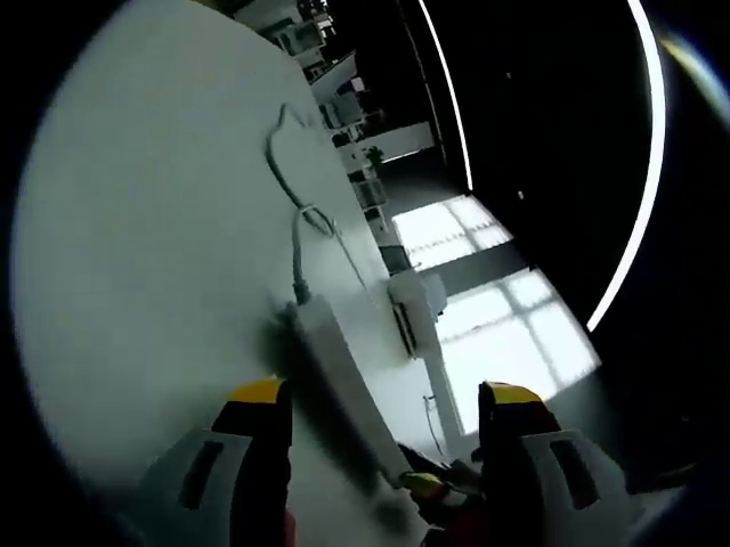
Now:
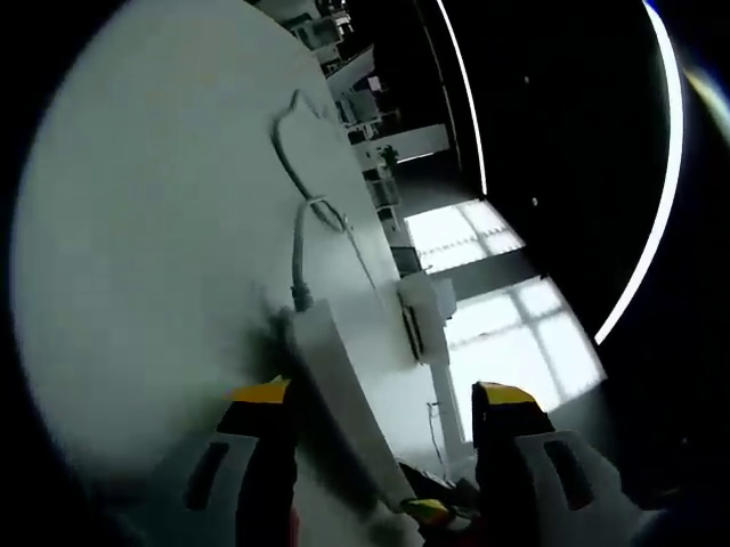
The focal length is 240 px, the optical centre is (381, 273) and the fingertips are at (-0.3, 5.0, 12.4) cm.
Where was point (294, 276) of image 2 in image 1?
[295, 273]
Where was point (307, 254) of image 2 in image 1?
[303, 254]
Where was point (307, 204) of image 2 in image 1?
[299, 212]
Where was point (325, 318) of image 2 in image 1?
[325, 309]
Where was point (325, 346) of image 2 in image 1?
[328, 335]
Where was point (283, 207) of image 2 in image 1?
[279, 211]
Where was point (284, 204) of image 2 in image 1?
[280, 208]
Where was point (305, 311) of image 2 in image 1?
[306, 304]
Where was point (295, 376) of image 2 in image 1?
[297, 370]
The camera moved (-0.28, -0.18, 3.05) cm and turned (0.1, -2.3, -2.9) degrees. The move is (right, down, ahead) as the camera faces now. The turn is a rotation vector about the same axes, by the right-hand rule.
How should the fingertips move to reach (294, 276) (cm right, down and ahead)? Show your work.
In image 1: (295, 273)
Lens distortion: too large to triangulate
Estimated depth ≈ 14.5 cm
Right of the camera ≈ -5.5 cm
Down from the camera ≈ 0.2 cm
From the fingertips = (right, down, depth) − fingertips = (-5.5, 0.2, 14.5) − (-0.3, 5.0, 12.4) = (-5.2, -4.8, 2.1) cm
Would closing now pinch that exact spot? no
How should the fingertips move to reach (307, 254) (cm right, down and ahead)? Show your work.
In image 1: (303, 254)
Lens distortion: small
Without the rotation = (303, 254) rotated by (-0.1, 2.3, 2.9) degrees = (315, 251)
Shift in x = 315 − 307 = 8 px, too small to triangulate
Estimated depth ≈ 22.8 cm
Right of the camera ≈ -7.3 cm
Down from the camera ≈ -1.9 cm
From the fingertips = (right, down, depth) − fingertips = (-7.3, -1.9, 22.8) − (-0.3, 5.0, 12.4) = (-7.0, -6.9, 10.4) cm
Would closing now pinch that exact spot? no
